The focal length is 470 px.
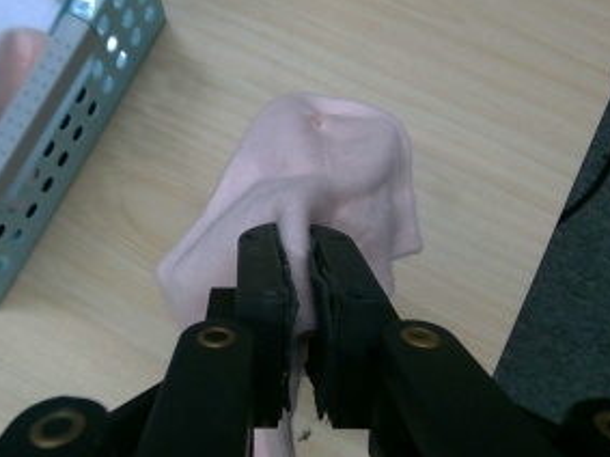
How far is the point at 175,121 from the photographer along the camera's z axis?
0.830 feet

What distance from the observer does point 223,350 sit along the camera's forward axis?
0.219 ft

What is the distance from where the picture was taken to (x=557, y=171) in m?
0.260

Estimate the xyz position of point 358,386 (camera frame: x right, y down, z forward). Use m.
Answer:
(0.009, 0.026, 0.079)

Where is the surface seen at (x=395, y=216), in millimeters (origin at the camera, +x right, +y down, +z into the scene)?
(29, -4, 158)

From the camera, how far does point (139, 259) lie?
23.9cm

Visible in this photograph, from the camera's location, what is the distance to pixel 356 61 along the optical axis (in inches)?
10.42

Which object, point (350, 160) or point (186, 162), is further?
point (186, 162)

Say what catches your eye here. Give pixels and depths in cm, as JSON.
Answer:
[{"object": "pink sock", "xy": [333, 171], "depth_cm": 14.6}, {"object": "basket", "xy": [46, 117], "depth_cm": 17.2}]

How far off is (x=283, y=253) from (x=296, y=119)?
0.231 feet

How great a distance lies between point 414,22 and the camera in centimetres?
27.1

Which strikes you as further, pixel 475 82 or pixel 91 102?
pixel 475 82

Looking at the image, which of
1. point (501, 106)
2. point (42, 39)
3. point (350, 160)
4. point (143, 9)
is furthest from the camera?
point (501, 106)

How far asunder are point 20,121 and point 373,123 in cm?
12.8

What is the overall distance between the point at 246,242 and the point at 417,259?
0.539 ft

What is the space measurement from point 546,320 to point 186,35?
89.7cm

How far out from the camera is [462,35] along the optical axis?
271 millimetres

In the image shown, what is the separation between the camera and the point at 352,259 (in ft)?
0.301
